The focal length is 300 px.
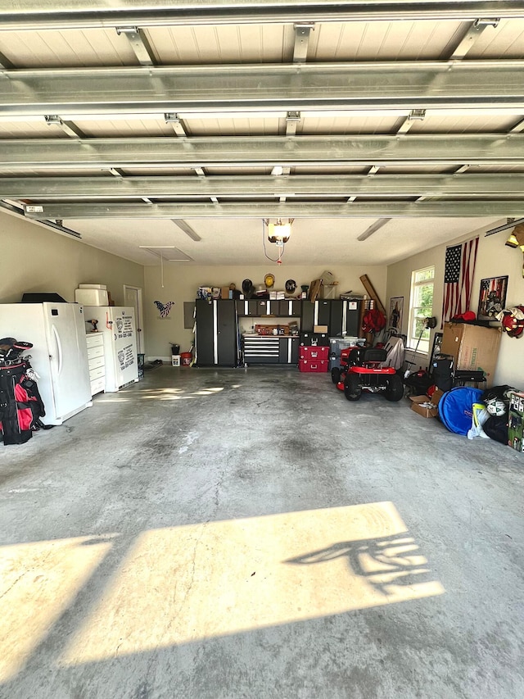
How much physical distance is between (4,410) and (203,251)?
14.3 feet

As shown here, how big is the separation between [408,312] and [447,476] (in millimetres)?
4731

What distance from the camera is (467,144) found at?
2.26 meters

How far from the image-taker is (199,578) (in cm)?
175

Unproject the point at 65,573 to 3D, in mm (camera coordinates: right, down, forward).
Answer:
(-1162, 1320, 1796)

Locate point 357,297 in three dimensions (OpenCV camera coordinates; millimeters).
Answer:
(2555, -1404, 8148)

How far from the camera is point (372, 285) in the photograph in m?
8.40

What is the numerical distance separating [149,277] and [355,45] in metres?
7.91

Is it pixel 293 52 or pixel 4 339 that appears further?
pixel 4 339

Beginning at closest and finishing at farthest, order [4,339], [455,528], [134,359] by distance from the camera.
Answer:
[455,528] < [4,339] < [134,359]

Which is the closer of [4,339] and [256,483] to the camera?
[256,483]

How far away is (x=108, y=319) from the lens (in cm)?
561

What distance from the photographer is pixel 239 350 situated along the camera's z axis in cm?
844

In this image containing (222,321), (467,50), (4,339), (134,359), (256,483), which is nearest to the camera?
(467,50)

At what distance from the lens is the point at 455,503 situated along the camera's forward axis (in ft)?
8.02

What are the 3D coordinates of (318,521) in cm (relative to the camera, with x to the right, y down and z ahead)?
(42, 126, 222)

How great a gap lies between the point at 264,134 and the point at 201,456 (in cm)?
297

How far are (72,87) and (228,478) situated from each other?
2.96 meters

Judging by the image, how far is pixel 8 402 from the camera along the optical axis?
3.50 metres

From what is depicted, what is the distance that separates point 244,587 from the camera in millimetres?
1692

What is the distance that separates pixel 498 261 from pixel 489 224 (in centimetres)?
58

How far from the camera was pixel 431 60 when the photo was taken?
1624 mm

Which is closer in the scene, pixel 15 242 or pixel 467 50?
pixel 467 50
